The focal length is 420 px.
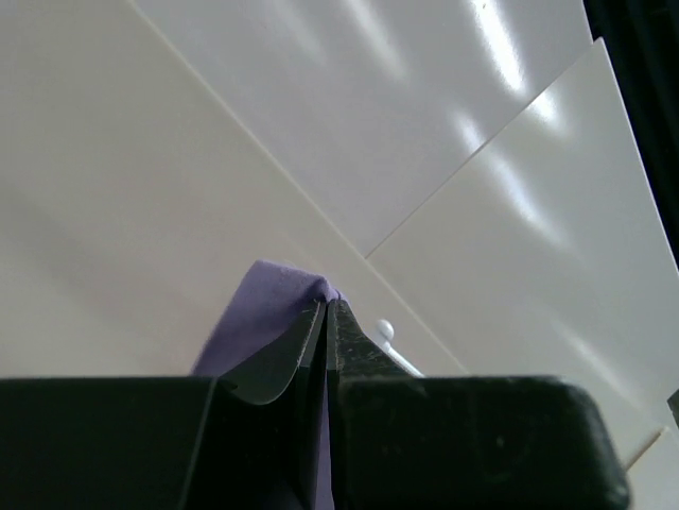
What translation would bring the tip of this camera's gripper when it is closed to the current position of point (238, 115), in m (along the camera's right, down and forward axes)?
(-0.140, -0.219, 0.428)

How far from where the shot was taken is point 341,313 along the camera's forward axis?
0.404 feet

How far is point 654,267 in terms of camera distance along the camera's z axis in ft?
3.036

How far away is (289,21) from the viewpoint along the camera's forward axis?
1.798 feet

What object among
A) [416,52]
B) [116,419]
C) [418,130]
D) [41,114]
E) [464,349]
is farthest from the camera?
[464,349]

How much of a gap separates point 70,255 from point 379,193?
47.2 cm

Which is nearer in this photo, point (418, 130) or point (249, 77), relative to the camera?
point (249, 77)

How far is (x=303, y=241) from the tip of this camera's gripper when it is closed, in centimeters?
53.9

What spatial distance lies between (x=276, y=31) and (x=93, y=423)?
0.610 meters

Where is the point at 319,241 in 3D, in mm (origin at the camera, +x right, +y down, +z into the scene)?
(-38, -32, 692)

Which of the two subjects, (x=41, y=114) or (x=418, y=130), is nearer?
(x=41, y=114)

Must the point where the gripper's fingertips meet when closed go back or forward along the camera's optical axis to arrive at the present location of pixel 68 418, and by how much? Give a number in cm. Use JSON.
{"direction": "back", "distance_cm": 11.7}

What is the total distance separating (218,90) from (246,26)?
90mm

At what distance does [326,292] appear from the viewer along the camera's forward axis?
0.152m

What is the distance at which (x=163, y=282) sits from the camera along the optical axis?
0.642m

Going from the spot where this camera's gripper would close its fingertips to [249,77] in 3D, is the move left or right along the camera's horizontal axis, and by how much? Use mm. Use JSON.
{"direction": "left", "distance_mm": 120}

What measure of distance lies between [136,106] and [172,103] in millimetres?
46

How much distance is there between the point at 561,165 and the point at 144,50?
69.9cm

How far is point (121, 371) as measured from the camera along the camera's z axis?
667 millimetres

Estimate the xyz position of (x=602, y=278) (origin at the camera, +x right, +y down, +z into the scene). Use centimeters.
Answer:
(56.4, 3.9, 89.4)

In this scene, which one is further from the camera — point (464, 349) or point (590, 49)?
point (464, 349)

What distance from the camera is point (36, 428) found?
32mm

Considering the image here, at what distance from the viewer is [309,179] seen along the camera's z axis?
2.108 feet

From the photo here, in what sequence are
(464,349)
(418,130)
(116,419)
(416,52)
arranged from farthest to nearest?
(464,349) → (418,130) → (416,52) → (116,419)

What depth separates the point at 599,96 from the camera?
72.4 centimetres

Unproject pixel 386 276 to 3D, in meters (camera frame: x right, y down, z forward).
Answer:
(0.079, 0.028, 0.740)

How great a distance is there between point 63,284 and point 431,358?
66.3cm
